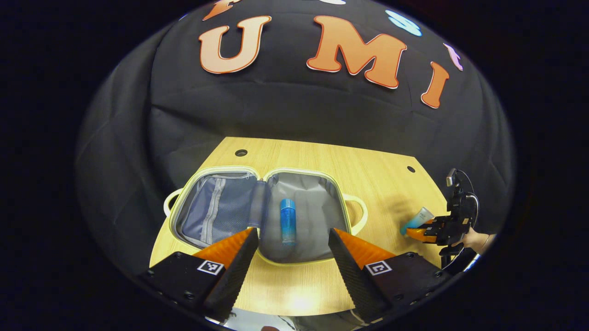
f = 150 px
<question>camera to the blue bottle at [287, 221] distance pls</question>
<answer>roughly 36.3 centimetres</answer>
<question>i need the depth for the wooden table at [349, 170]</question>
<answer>roughly 58.7 centimetres</answer>
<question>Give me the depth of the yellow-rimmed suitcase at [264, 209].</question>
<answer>roughly 35.7 centimetres</answer>
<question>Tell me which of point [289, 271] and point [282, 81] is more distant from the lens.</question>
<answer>point [282, 81]</answer>
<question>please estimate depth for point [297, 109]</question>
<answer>roughly 56.3 centimetres</answer>
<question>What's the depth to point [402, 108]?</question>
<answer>roughly 46.7 centimetres</answer>
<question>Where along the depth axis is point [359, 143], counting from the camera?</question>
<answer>roughly 67.1 centimetres</answer>
